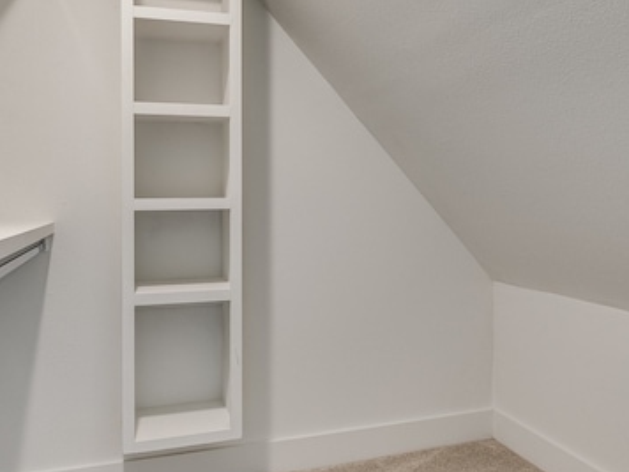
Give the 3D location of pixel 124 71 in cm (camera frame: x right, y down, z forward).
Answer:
(-54, -47, 137)

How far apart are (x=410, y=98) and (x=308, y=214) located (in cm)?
58

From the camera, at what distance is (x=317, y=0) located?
143 centimetres

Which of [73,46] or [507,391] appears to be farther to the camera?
[507,391]

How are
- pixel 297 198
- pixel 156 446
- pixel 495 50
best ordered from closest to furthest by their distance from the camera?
1. pixel 495 50
2. pixel 156 446
3. pixel 297 198

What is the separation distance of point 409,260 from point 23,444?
1.46m

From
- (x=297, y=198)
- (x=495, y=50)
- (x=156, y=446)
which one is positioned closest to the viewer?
(x=495, y=50)

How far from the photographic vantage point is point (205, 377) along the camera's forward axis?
1746 millimetres

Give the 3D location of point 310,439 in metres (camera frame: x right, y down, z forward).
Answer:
(-0.02, 0.74, 1.87)

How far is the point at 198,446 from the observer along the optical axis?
1.65m

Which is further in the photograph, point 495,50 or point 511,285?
point 511,285

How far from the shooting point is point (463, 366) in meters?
2.11

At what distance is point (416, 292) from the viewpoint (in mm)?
2016

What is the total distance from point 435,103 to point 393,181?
1.84ft

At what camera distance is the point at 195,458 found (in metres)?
1.72

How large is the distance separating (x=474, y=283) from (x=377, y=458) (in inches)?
31.0

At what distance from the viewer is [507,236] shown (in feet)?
5.72

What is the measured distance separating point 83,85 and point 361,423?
156 cm

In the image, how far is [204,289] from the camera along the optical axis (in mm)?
1497

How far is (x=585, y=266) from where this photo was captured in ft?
5.08

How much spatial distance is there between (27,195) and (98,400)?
699 millimetres

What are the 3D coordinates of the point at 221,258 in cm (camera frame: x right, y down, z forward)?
(-32, 8, 171)
